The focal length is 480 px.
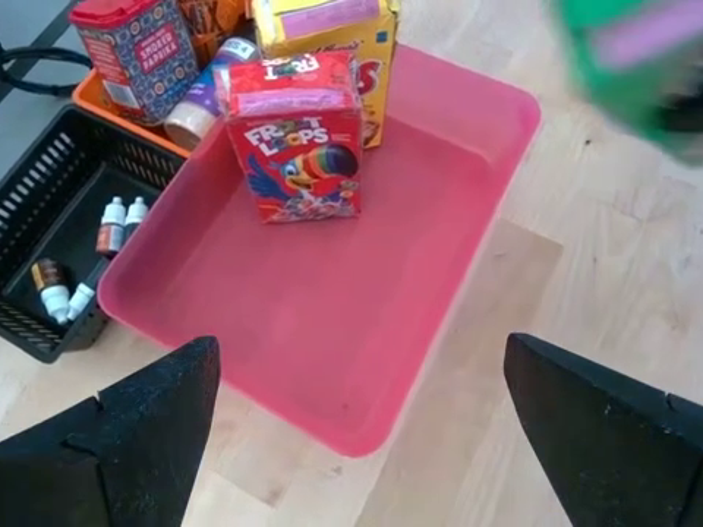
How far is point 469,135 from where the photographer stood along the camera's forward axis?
0.371 meters

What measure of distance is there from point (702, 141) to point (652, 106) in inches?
1.12

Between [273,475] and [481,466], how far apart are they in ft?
0.426

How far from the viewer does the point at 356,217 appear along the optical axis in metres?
0.355

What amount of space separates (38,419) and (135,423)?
306 mm

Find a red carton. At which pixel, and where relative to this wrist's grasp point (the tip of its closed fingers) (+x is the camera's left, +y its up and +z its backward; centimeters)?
(293, 147), offset (3.4, 8.5, -15.2)

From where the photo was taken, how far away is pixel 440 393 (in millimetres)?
314

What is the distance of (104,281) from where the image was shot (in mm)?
266

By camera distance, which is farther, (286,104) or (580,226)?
(580,226)

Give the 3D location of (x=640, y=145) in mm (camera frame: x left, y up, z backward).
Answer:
(-222, 91, -383)

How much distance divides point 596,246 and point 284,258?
0.224 m

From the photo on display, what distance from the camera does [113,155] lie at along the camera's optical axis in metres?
0.351

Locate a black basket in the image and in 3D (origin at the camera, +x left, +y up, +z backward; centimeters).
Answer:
(19, 249), at (24.2, 1.0, -32.6)

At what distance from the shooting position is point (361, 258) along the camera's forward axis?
0.345 meters

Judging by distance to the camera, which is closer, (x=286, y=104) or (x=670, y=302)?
(x=286, y=104)

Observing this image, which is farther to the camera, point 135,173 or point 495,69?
point 495,69

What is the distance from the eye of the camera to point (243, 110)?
237 mm

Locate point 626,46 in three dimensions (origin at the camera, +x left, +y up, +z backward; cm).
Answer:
(-7.1, 5.7, -12.9)

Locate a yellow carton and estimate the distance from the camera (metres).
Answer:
[347,46], 0.273 metres

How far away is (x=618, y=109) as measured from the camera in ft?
0.505
